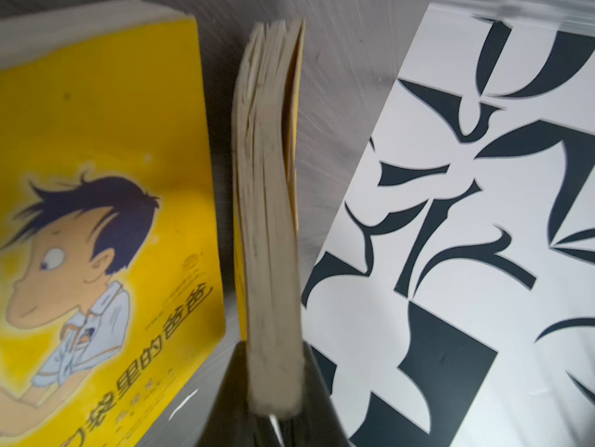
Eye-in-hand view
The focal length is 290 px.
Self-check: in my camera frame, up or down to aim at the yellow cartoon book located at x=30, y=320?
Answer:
Up.
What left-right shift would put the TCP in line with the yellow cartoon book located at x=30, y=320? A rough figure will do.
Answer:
0.07 m to the left.
